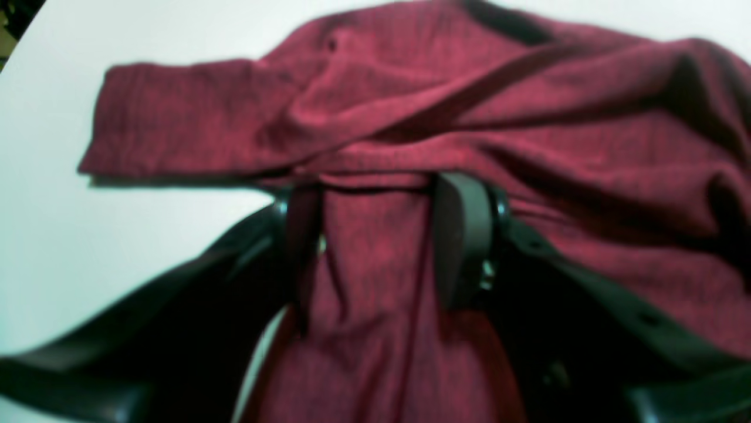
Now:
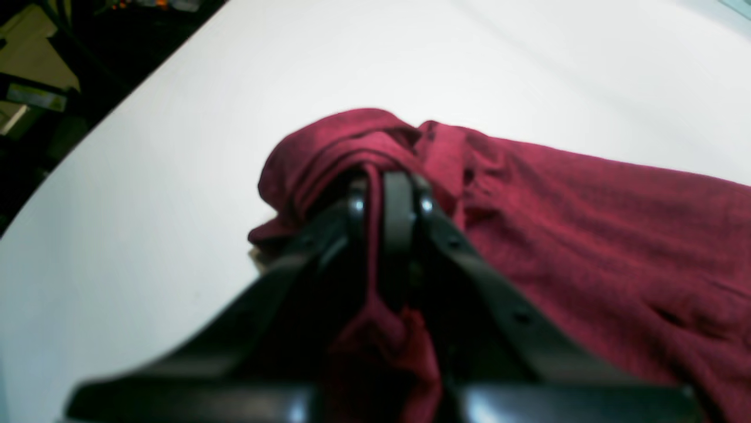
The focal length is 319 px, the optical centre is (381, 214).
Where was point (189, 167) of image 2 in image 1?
[94, 65]
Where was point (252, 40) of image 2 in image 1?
out of view
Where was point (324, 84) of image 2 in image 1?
out of view
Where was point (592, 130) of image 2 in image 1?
out of view
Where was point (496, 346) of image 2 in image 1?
on the gripper
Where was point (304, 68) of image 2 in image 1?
out of view
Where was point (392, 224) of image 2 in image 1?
moved
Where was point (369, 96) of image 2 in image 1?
out of view
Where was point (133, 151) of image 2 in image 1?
[29, 62]
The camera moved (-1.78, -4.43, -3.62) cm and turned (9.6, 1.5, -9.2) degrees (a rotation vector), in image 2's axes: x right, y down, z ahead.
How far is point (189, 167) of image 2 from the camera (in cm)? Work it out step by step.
In image 1: (94, 65)
Lens distortion: small
With the camera's turn undone = (94, 65) rotated by (-9.6, -1.5, 9.2) degrees = (122, 82)
Disparity in y = 82 − 167 = -85 px
Pixels from centre = 82 − 214 = -132 px
Depth = (focal length × move down − pixels from centre × move ahead) ÷ disparity = (319 × (-4.43) − (-132) × (-3.62)) ÷ (-85) = (-1413.17 − 477.84) ÷ (-85) = -1891.01 ÷ (-85) = 22.2 cm
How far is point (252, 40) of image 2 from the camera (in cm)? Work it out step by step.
In image 1: out of view, so can't triangulate
Estimated depth ≈ 29.1 cm
